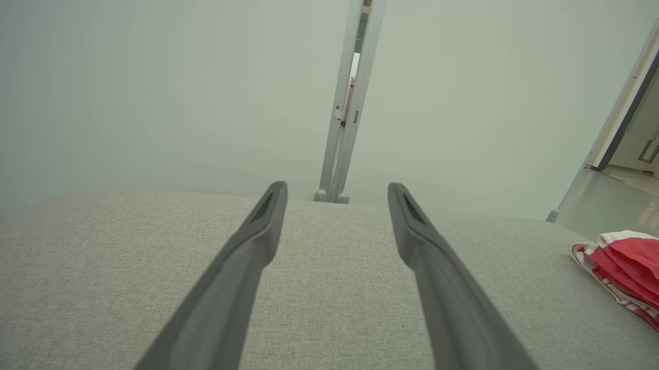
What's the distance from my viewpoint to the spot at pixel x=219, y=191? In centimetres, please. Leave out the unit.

75.6

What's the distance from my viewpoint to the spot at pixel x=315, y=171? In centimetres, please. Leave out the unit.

78.3

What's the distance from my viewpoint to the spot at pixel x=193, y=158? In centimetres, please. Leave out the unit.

70.7

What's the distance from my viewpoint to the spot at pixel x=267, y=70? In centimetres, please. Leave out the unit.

64.6

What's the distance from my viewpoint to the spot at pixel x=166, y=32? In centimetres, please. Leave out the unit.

57.6

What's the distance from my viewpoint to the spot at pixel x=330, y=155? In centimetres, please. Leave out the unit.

76.9

